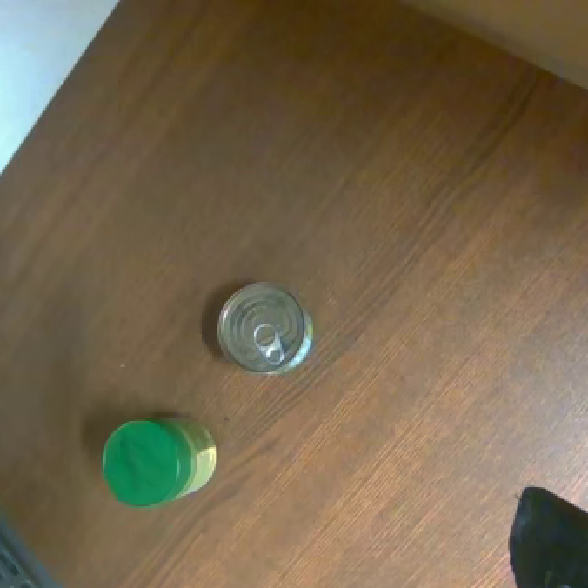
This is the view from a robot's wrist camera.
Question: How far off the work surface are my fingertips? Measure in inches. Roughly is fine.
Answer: The drop is 15 inches.

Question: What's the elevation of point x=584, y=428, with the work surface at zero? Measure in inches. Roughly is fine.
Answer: Its height is 0 inches.

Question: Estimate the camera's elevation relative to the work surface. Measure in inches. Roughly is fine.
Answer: The camera is at 19 inches.

